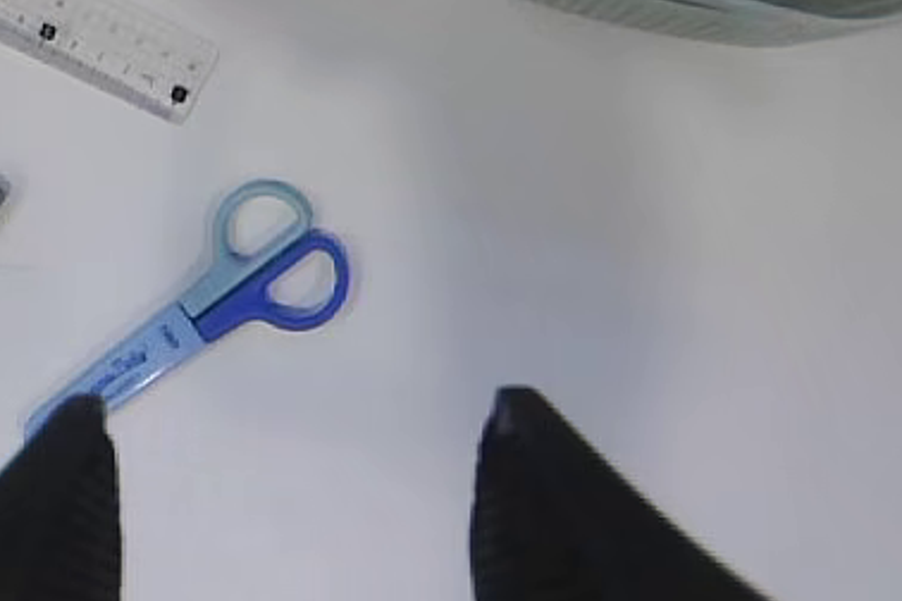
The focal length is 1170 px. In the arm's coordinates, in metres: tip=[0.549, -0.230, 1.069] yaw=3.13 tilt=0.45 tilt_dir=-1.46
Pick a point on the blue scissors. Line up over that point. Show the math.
Blue scissors: pixel (199, 313)
Spot straight below the gripper: (322, 270)
Gap right in the image ≈ -0.041 m
Gap up in the image ≈ -0.013 m
Image right, in the arm's axes = (cos(yaw), sin(yaw)) = (cos(3.13), sin(3.13)) = (-1.000, 0.012)
Image up, in the arm's axes = (-sin(yaw), cos(yaw)) = (-0.012, -1.000)
Move = gap right × image right + gap up × image up = -0.041 × (-1.000, 0.012) + (-0.013) × (-0.012, -1.000) = (0.041, 0.013) m
Goal = tip + move = (0.549, -0.230) + (0.041, 0.013) = (0.590, -0.217) m
Distance to move = √(0.041² + 0.013²) = 0.043 m
Lined up before the move (within 0.02 m)? 0.043 ≥ 0.02, so no
